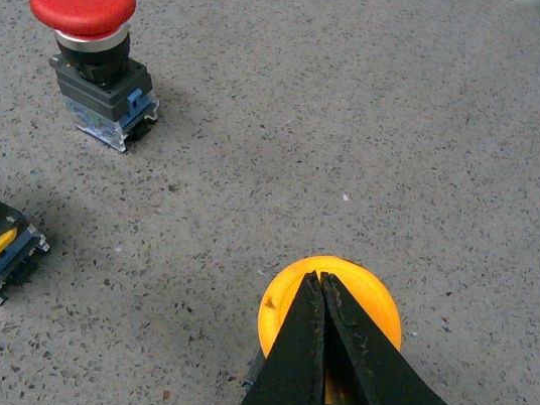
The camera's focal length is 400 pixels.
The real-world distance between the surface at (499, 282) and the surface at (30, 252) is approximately 222 millimeters.
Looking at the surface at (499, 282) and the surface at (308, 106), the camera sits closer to the surface at (499, 282).
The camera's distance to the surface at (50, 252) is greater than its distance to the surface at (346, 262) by 67 millimeters.
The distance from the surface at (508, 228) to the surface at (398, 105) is 101 millimeters.
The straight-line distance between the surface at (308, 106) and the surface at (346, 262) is 159 millimeters.
